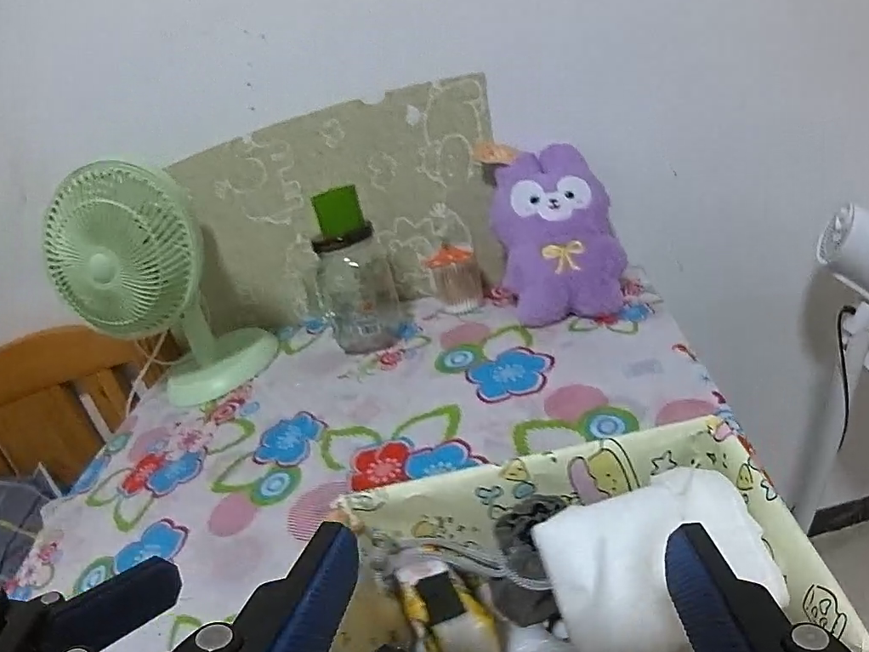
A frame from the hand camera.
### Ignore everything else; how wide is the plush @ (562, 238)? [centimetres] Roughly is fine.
13 cm

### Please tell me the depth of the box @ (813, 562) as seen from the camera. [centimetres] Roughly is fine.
17 cm

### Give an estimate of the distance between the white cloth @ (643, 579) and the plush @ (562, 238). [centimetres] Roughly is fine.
44 cm

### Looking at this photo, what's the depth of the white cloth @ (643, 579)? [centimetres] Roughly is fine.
17 cm

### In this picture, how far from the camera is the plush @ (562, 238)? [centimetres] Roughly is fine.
55 cm

